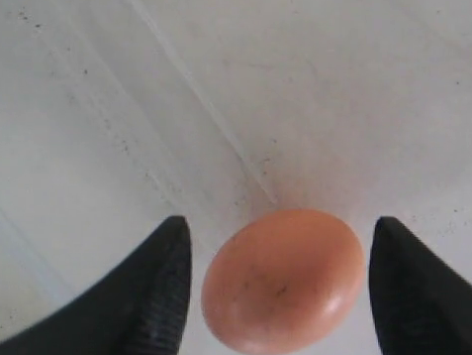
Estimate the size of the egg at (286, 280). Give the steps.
Physical span ≈ 5.3 cm
Opposite edges: (208, 325), (359, 240)
Span in pixels = sqrt((359 - 208)^2 + (325 - 240)^2) = 173 px
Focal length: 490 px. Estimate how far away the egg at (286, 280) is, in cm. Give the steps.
Distance from the camera = focal length * physical span / span in pixels = 490 * 5.3 / 173 = 15.0 cm
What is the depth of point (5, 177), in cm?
19.1
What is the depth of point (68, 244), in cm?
19.7
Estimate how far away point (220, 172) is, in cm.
17.5
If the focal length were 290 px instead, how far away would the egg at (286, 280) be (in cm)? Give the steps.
Distance from the camera = focal length * physical span / span in pixels = 290 * 5.3 / 173 = 8.9 cm
